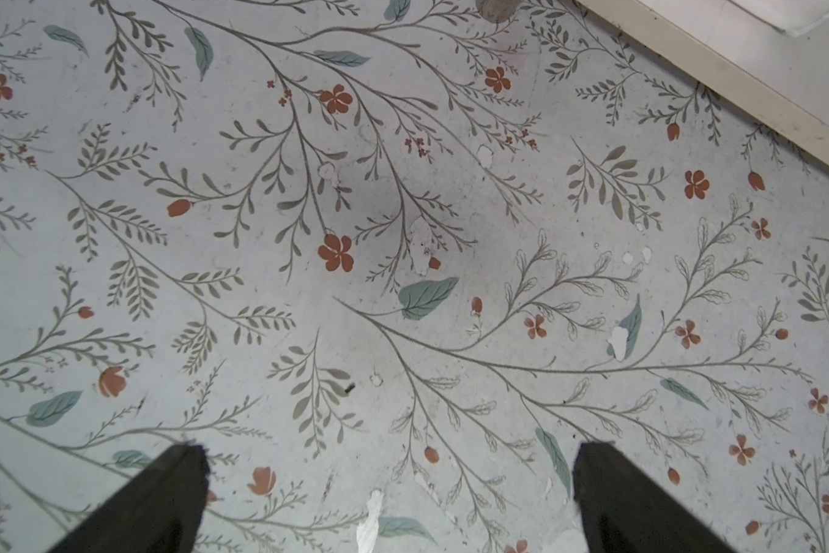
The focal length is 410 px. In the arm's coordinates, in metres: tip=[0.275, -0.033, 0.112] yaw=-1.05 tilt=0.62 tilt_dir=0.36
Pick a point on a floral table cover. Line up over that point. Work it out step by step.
Floral table cover: pixel (287, 187)
Spot straight below the gripper: (375, 377)
Gap right in the image ≈ -0.046 m
Gap up in the image ≈ 0.087 m
Image right, in the arm's axes = (cos(yaw), sin(yaw)) = (cos(-1.05), sin(-1.05)) = (0.498, -0.867)
Image up, in the arm's axes = (-sin(yaw), cos(yaw)) = (0.867, 0.498)
Move = gap right × image right + gap up × image up = -0.046 × (0.498, -0.867) + 0.087 × (0.867, 0.498) = (0.053, 0.083) m
Goal = tip + move = (0.275, -0.033) + (0.053, 0.083) = (0.328, 0.050) m
Distance to move = √(0.053² + 0.083²) = 0.098 m
Lined up to begin with (within 0.02 m)? 0.098 ≥ 0.02, so no
